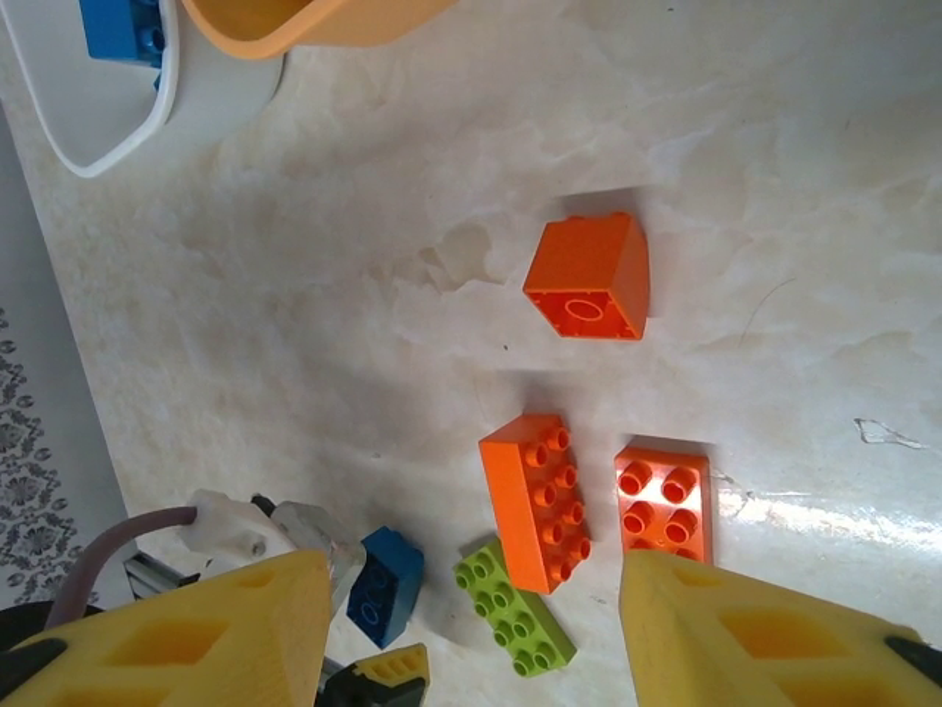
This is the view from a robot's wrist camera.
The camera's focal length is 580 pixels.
the square orange brick at pixel (589, 276) physical width:
1.6 in
the oblong orange brick at pixel (535, 501) distance from the square orange brick at pixel (589, 276):
3.5 in
the oblong orange brick at pixel (535, 501) depth value:
8.6 in
the square orange brick at pixel (589, 276) vs the lime green brick at pixel (512, 607) nearer camera:
the square orange brick
